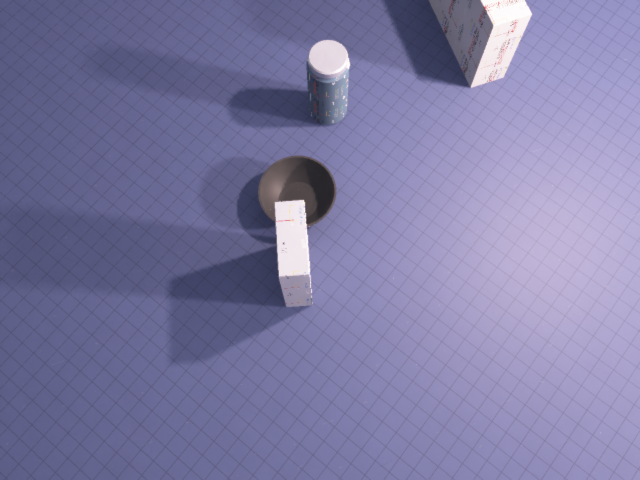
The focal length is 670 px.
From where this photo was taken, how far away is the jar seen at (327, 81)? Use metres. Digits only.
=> 0.971
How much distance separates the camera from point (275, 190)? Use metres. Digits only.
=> 1.050
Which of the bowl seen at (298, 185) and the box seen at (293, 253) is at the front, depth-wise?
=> box
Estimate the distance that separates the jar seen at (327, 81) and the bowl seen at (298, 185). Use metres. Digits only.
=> 0.174
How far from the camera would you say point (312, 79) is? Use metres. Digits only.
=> 0.981
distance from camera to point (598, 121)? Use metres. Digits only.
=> 1.093
